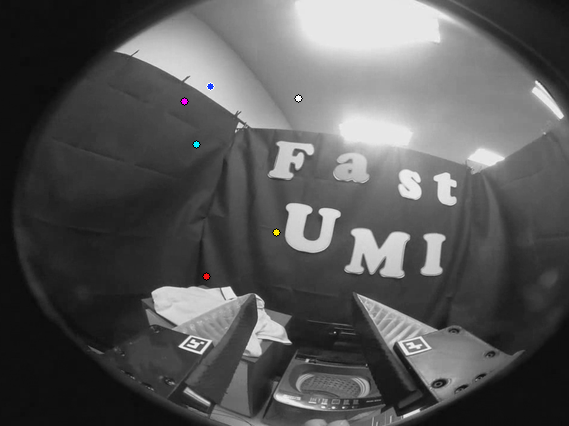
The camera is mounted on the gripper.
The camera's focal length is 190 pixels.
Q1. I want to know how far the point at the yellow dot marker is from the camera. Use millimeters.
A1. 1130 mm

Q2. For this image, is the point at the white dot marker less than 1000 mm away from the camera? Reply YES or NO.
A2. NO

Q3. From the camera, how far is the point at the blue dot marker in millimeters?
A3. 1167 mm

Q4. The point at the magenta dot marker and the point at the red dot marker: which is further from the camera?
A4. The point at the red dot marker

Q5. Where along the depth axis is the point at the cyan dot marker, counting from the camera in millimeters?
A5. 998 mm

